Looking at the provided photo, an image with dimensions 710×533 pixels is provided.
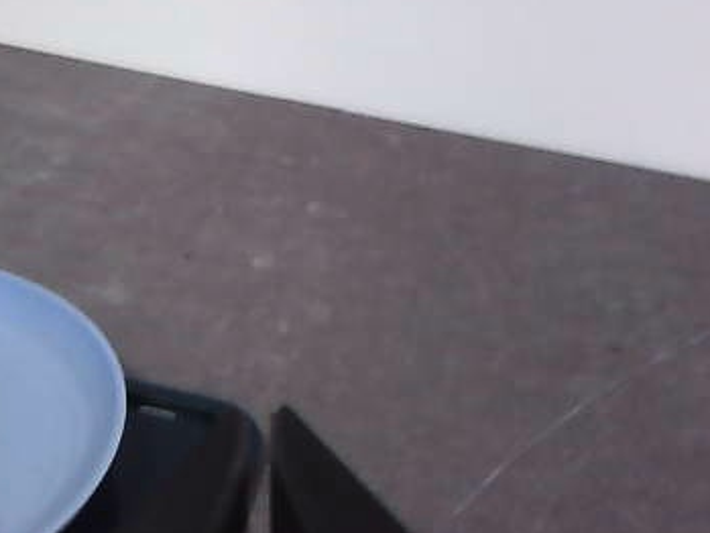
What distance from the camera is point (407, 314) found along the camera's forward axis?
484mm

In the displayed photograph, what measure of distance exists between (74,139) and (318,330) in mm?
257

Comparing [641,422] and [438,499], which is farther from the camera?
[641,422]

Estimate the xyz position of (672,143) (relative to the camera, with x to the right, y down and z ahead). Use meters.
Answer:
(0.242, -0.096, 0.736)

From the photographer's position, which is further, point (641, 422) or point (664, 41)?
point (664, 41)

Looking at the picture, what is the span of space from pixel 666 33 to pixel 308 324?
1.315 feet

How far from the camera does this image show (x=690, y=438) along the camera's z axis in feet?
1.43

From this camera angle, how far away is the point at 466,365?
454 mm

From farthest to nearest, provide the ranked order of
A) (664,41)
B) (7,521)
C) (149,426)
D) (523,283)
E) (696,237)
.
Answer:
(664,41)
(696,237)
(523,283)
(149,426)
(7,521)

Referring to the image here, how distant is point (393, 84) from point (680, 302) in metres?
0.29

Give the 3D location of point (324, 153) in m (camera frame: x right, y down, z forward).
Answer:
(-0.022, -0.082, 0.660)

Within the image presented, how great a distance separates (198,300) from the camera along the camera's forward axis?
0.46 metres

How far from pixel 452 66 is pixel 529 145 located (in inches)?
3.54

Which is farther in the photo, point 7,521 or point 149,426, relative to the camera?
point 149,426

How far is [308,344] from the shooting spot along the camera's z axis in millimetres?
442

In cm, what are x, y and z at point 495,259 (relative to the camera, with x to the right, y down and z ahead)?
(8.3, -0.5, 56.0)

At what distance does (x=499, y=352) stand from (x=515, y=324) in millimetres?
33

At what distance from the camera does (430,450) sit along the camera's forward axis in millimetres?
392

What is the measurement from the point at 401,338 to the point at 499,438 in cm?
7.7

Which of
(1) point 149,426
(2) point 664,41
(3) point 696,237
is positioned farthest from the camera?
(2) point 664,41

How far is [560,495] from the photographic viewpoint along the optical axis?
0.38m

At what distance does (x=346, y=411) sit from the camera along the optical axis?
1.322 feet

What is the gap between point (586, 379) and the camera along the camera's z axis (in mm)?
462
